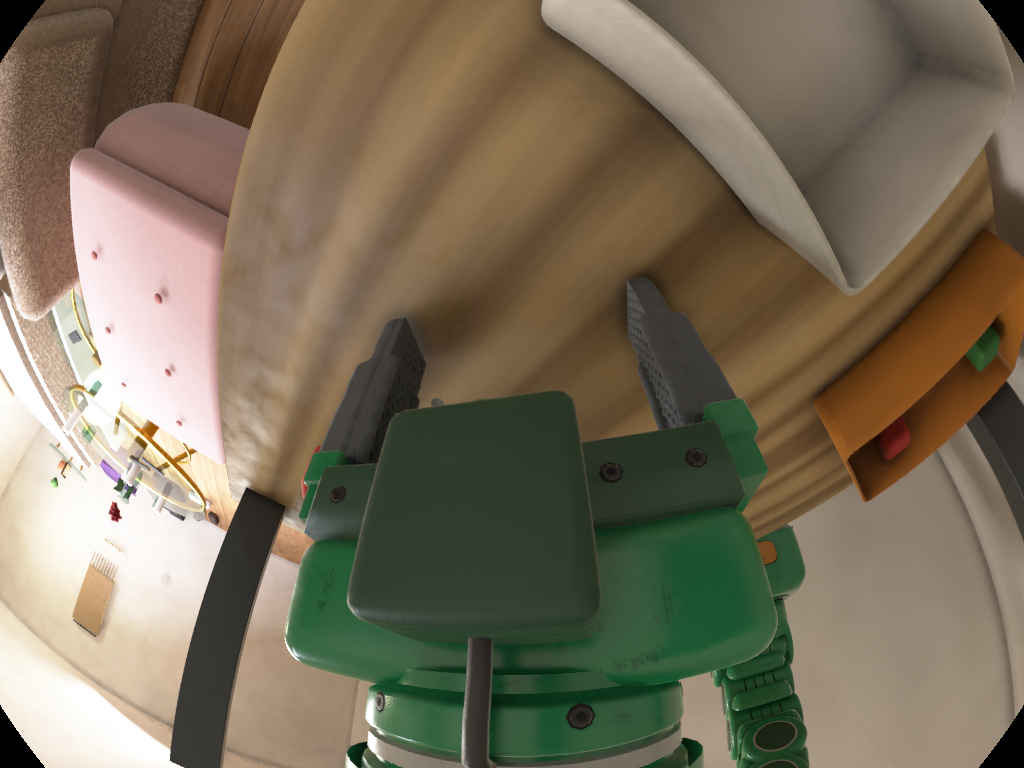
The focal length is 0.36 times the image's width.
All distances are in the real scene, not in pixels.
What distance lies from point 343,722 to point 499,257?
16.722 ft

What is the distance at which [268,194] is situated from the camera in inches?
4.58

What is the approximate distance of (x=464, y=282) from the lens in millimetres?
147

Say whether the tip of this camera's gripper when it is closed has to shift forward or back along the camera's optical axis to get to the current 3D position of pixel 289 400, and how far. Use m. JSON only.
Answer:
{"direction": "forward", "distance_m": 0.049}

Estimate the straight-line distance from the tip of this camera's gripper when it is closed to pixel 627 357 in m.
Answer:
0.057

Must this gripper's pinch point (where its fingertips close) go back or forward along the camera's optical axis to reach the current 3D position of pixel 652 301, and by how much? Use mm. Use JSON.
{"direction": "back", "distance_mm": 32}

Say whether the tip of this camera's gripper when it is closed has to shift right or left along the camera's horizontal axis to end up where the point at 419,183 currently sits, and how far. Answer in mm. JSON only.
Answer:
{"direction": "left", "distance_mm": 37}

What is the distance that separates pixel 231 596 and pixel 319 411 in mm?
237

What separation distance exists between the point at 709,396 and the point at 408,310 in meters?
0.127

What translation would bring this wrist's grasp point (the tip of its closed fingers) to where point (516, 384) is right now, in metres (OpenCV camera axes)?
(-0.001, 0.027, 0.031)

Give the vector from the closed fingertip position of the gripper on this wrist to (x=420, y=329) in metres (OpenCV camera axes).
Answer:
(-0.046, 0.001, 0.009)

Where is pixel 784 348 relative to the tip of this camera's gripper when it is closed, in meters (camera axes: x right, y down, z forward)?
(0.145, 0.007, 0.003)

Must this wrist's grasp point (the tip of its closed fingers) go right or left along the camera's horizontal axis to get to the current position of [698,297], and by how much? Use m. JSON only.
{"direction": "right", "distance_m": 0.080}

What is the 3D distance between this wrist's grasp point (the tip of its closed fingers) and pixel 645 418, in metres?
0.098

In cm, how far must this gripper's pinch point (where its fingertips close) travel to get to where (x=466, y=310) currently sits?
2.4

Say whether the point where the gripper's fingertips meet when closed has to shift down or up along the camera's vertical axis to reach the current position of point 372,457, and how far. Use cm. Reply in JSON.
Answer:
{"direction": "down", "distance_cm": 5.0}

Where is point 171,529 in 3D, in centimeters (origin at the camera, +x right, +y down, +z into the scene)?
(-407.8, 174.3, 274.6)

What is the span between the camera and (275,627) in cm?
294.2

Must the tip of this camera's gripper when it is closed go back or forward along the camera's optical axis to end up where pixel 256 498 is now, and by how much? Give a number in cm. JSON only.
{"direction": "forward", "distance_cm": 15.4}

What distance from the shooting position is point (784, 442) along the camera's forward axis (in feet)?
0.706
